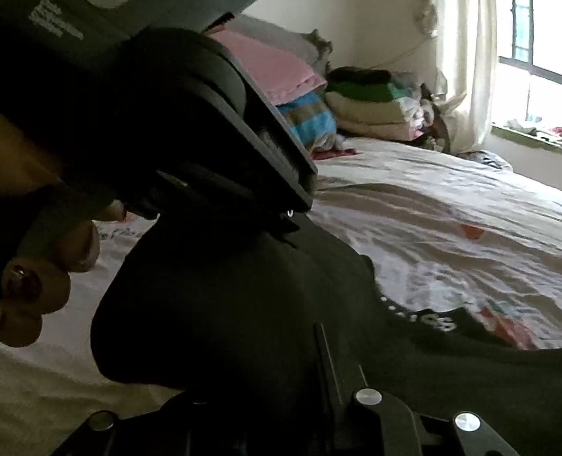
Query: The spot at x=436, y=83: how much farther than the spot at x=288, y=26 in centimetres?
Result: About 50.9 cm.
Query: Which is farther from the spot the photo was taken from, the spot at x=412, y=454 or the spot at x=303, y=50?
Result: Looks like the spot at x=303, y=50.
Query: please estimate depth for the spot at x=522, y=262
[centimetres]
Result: Roughly 41.4 cm.
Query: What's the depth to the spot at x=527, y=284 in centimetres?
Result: The spot at x=527, y=284 sits about 35.5 cm away.
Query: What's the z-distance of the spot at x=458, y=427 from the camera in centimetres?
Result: Its depth is about 6.1 cm.
